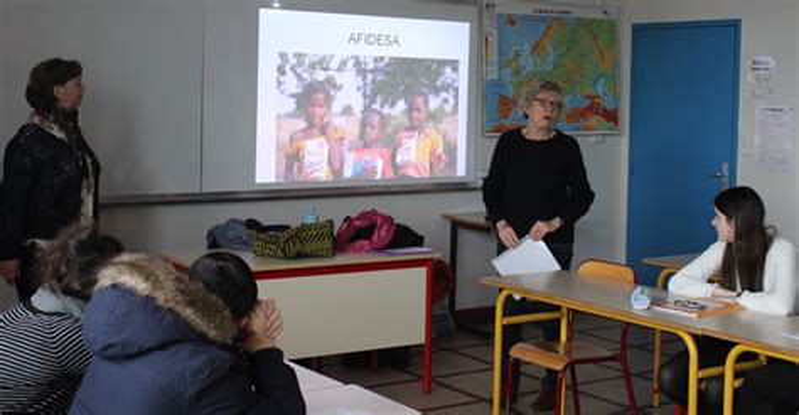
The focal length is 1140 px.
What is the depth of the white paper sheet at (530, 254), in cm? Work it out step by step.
Opposite edges: (491, 263), (555, 257)
Actual size ≈ 30.0 cm
Size in the image = √((555 - 491)² + (263 - 257)²) = 64 px
Depth = focal length · actual size / size in the image = 1140 · 30.0 / 64 = 534.4 cm
